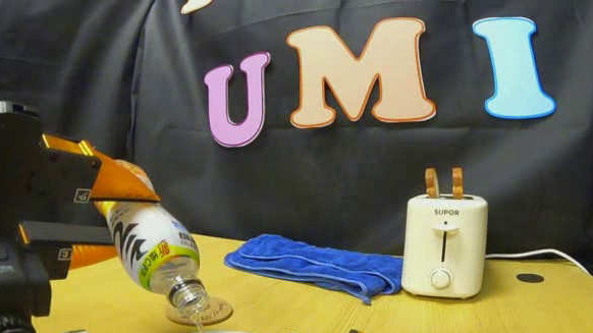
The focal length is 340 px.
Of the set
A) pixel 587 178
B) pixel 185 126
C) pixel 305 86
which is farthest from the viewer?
pixel 185 126

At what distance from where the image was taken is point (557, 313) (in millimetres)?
299

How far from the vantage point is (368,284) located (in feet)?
1.51

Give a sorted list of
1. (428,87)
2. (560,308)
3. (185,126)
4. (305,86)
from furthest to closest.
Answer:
(185,126)
(305,86)
(428,87)
(560,308)

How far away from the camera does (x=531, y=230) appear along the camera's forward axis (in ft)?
1.86

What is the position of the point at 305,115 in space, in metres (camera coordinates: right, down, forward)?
(0.022, -0.159, 0.889)

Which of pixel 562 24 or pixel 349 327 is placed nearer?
pixel 349 327

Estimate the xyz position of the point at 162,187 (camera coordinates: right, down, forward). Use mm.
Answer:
(-514, 83, 1175)

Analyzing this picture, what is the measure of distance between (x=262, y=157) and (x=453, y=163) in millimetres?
532

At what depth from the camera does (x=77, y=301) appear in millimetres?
380

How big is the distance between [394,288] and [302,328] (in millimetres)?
183

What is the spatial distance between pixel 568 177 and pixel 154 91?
1.42 metres

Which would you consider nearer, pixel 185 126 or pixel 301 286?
pixel 301 286

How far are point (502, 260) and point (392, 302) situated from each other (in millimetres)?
367

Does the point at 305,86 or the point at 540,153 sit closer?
the point at 540,153

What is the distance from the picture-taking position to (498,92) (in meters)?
0.62

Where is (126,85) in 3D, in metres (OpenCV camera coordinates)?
(-0.748, -0.418, 1.262)

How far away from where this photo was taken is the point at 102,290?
1.454 ft

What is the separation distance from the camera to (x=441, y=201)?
1.440 feet

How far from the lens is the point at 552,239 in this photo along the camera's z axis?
1.764 ft

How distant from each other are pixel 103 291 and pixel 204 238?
1.508ft

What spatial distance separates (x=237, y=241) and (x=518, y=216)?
70.7 centimetres

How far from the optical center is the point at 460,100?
682 millimetres
